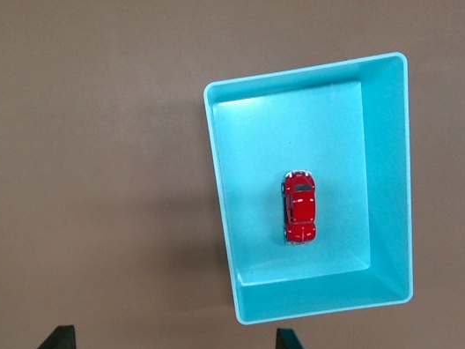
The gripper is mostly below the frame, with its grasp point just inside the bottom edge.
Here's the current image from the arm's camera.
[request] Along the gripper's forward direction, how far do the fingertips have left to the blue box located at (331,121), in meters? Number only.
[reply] 0.359
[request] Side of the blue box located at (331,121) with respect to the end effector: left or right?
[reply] right
